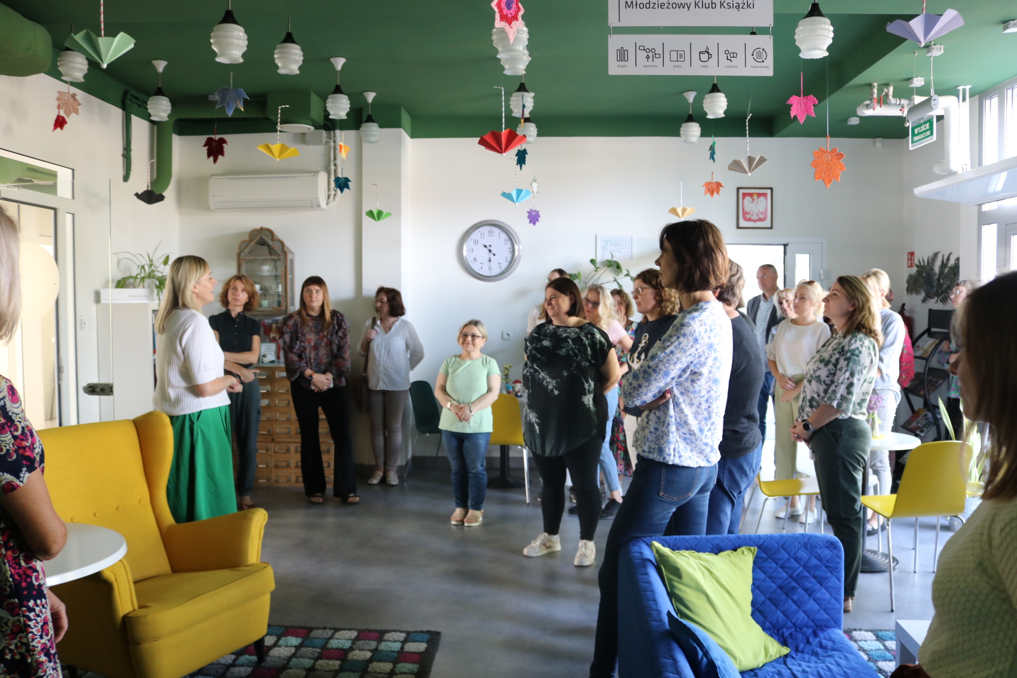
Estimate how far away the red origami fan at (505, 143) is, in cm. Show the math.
Opposite edges: (478, 144), (526, 138)
Actual size ≈ 32.9 cm
Apparent size = sqrt((526 - 478)^2 + (144 - 138)^2) = 48 px
Focal length ≈ 700 px
Distance from the camera = focal length * actual size / apparent size = 700 * 32.9 / 48 = 479.8 cm
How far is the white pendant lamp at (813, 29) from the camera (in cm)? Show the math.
Opposite edges: (816, 0), (816, 58)
Actual size ≈ 26.9 cm
Apparent size = 58 - 0 = 58 px
Distance from the camera = focal length * actual size / apparent size = 700 * 26.9 / 58 = 324.7 cm
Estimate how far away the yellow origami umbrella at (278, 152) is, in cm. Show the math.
Opposite edges: (259, 150), (296, 148)
Actual size ≈ 28.4 cm
Apparent size = sqrt((296 - 259)^2 + (150 - 148)^2) = 37 px
Distance from the camera = focal length * actual size / apparent size = 700 * 28.4 / 37 = 537.3 cm
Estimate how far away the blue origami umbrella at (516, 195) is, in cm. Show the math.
Opposite edges: (505, 198), (531, 191)
Actual size ≈ 22.7 cm
Apparent size = sqrt((531 - 505)^2 + (198 - 191)^2) = 27 px
Distance from the camera = focal length * actual size / apparent size = 700 * 22.7 / 27 = 588.5 cm
